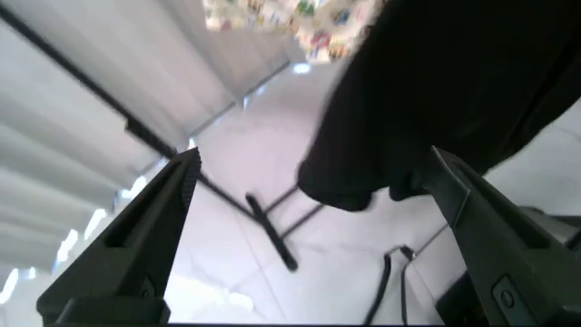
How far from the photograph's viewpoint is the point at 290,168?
135.2 centimetres

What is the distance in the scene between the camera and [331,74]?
155.6 centimetres

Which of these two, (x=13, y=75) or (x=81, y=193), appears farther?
(x=81, y=193)

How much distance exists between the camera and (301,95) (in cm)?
155.7

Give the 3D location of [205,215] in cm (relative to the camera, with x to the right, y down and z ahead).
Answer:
(-39.7, 23.6, 139.2)

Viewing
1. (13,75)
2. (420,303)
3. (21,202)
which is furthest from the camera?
(21,202)

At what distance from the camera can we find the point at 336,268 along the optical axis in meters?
1.071

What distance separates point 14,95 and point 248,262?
112.6 cm

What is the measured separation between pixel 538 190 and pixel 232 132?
1.322m

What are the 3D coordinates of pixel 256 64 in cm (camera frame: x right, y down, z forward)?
(-18.3, -55.8, 161.4)

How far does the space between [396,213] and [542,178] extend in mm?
484

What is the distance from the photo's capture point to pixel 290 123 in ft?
4.877

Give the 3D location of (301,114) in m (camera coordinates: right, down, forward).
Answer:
(0.061, -0.257, 1.493)

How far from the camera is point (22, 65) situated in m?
1.081

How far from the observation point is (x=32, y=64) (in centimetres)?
109.4

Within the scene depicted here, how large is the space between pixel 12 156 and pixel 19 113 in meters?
0.207

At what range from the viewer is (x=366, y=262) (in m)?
1.047

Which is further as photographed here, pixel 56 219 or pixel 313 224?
pixel 56 219

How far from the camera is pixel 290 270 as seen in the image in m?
1.113

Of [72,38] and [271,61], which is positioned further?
[271,61]

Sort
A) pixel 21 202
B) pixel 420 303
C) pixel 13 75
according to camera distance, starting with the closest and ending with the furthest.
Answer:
pixel 420 303
pixel 13 75
pixel 21 202

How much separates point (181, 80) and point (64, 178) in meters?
0.738

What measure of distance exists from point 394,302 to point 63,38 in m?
1.506
